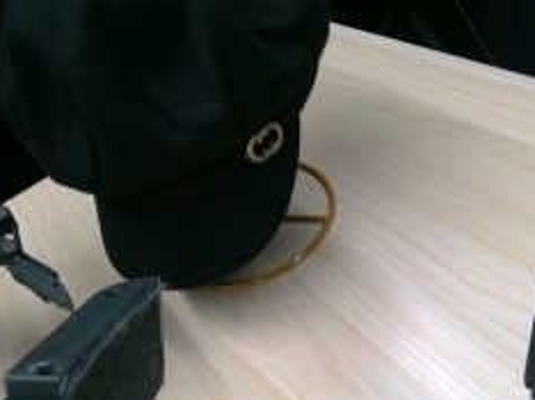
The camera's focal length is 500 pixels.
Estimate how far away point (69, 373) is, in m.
0.064
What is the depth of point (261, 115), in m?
0.254
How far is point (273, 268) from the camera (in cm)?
39.4
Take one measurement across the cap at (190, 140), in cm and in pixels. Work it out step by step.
Real size ≈ 15.5 cm
Edges: (21, 140), (298, 140)
Apparent size = 298 − 21 = 277 px
